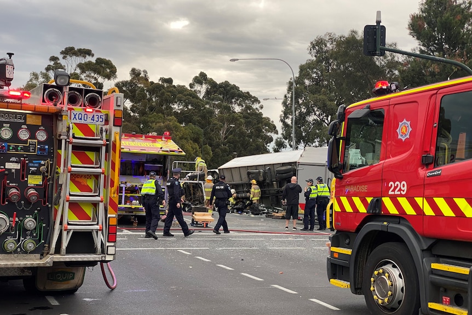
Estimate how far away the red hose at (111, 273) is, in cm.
846.5
